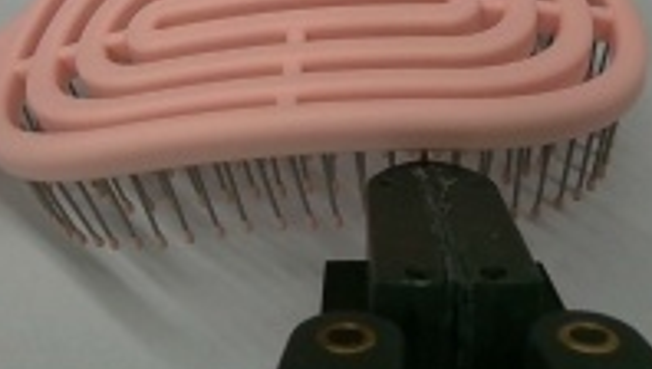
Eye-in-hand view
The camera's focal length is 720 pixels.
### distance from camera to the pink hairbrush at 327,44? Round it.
4 inches

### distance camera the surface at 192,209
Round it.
6 inches

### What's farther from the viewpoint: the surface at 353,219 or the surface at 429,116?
the surface at 353,219

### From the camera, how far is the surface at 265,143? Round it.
4 inches

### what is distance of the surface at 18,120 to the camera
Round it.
4 inches

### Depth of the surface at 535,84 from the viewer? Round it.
4 inches

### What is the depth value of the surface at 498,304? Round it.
3 inches

